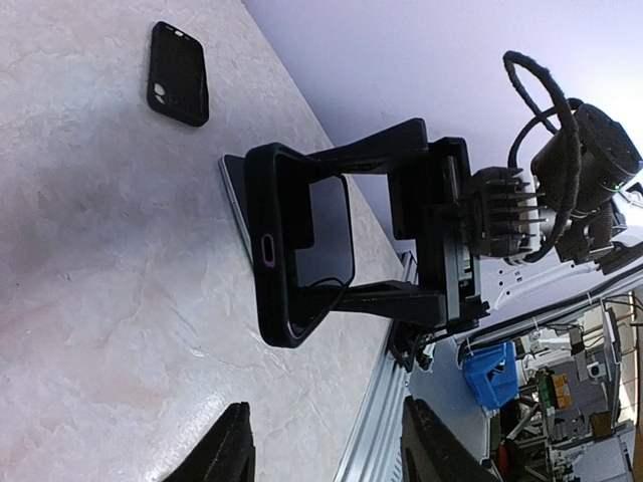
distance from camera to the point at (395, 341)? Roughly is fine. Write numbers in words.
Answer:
Fifty-two centimetres
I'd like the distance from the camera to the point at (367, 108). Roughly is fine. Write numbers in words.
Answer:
Sixty-nine centimetres
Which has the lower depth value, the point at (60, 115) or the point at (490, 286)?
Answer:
The point at (60, 115)
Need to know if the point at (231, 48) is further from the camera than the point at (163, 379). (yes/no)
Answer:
Yes
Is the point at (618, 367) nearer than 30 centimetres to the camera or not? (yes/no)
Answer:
No
